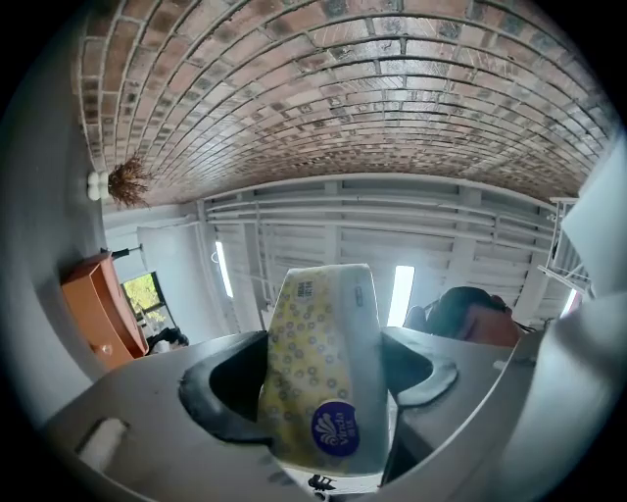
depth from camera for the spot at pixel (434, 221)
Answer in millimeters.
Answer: 1455 millimeters
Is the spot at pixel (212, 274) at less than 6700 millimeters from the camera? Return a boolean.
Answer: True
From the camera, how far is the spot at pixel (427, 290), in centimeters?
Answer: 175.6 centimeters
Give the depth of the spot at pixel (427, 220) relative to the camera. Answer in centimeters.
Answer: 149.2 centimeters
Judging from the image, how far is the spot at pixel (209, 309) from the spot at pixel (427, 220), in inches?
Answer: 197.4 inches
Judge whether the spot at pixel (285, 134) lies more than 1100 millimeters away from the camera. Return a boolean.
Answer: False
